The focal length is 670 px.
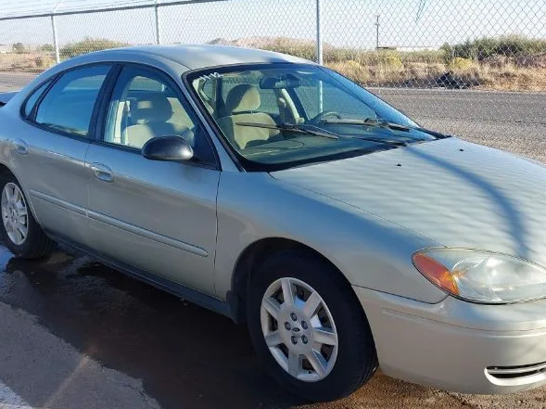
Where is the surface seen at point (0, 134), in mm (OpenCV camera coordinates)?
(-2102, -545, 5320)

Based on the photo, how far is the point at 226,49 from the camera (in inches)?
178

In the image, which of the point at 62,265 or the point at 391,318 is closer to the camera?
the point at 391,318

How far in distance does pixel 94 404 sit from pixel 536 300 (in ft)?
6.91

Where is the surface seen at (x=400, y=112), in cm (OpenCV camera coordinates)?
(90, -65, 466)

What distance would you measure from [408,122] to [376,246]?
6.18ft

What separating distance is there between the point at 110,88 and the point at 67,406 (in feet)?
6.65

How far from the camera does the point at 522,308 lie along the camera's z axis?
2.60 m

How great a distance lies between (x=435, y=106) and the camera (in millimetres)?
17484

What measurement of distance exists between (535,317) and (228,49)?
280cm

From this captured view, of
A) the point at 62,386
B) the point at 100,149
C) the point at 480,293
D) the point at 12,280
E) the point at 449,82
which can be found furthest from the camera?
the point at 449,82

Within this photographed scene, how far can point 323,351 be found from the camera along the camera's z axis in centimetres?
310

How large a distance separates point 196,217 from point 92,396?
40.3 inches

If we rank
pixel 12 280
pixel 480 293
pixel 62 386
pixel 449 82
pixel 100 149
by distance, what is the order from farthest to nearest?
pixel 449 82 → pixel 12 280 → pixel 100 149 → pixel 62 386 → pixel 480 293

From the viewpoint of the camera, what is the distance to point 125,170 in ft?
13.1

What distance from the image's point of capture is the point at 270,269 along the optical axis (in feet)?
10.5

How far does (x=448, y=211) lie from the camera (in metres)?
2.94

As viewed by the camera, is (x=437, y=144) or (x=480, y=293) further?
(x=437, y=144)

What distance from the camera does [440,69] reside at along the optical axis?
13.3 meters

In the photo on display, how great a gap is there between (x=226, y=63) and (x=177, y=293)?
1437mm

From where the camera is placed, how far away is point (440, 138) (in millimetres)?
4213

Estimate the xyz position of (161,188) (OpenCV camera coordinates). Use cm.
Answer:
(-61, -9, 372)

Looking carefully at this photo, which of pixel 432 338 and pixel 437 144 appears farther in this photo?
pixel 437 144
